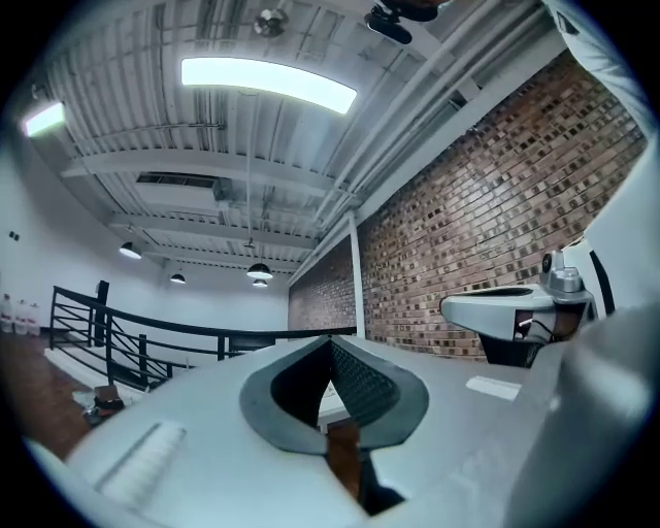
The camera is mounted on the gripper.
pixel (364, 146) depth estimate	1300 millimeters
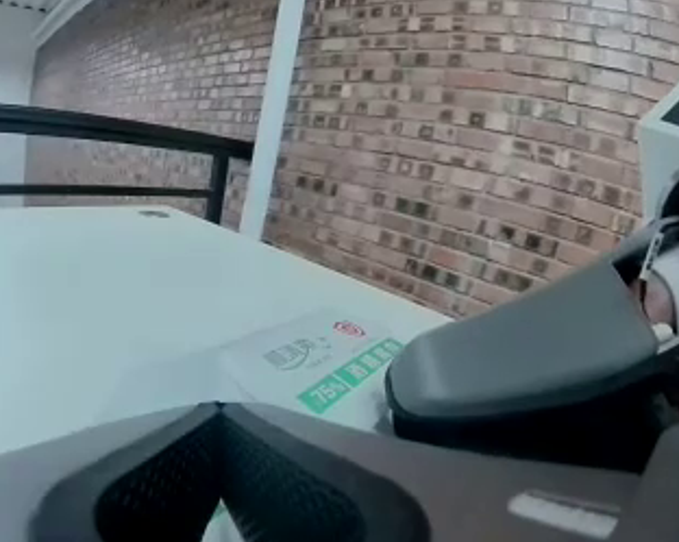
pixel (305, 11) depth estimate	1144 millimeters
